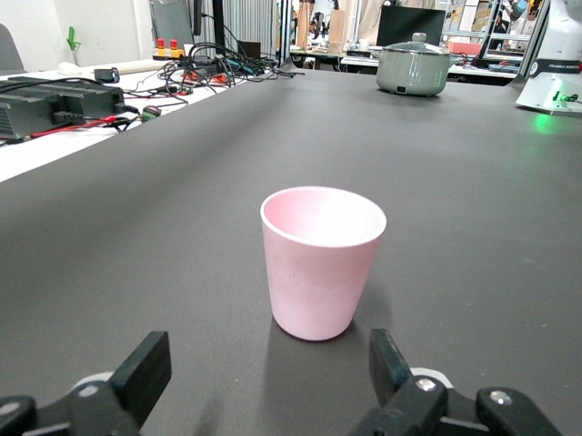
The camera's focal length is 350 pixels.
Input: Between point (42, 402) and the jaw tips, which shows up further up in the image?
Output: the jaw tips
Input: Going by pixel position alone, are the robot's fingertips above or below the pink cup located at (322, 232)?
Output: below
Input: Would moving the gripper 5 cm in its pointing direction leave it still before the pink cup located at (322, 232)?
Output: yes
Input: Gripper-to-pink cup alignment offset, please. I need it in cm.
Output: right 3.0 and up 4.8
